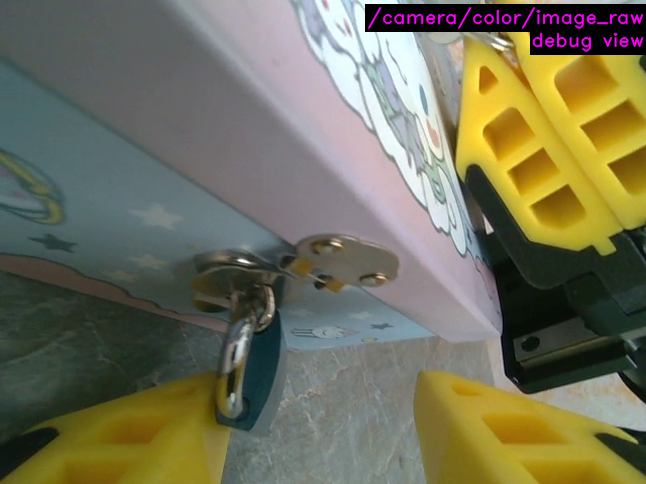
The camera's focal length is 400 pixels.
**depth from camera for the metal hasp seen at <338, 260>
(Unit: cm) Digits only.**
6.5

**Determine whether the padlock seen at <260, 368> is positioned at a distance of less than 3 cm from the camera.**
No

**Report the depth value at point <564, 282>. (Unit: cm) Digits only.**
10.5

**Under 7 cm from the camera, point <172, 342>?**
No

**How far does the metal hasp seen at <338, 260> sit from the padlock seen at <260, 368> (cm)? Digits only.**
3.2

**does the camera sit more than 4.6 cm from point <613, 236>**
Yes

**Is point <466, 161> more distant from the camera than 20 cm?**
No

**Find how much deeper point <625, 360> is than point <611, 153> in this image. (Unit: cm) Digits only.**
2.1

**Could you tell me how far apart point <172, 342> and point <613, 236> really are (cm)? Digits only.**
11.4

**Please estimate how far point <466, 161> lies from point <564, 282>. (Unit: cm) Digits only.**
4.2

